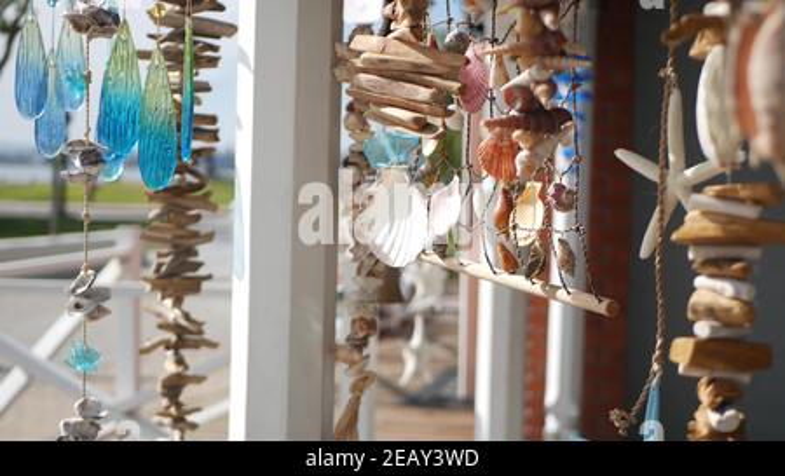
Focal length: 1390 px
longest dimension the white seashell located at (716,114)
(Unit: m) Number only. 0.072
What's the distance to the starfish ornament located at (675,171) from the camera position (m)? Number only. 0.924
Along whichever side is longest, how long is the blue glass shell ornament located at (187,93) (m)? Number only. 0.127
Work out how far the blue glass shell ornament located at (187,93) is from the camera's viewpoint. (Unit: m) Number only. 1.190
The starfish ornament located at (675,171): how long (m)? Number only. 0.112
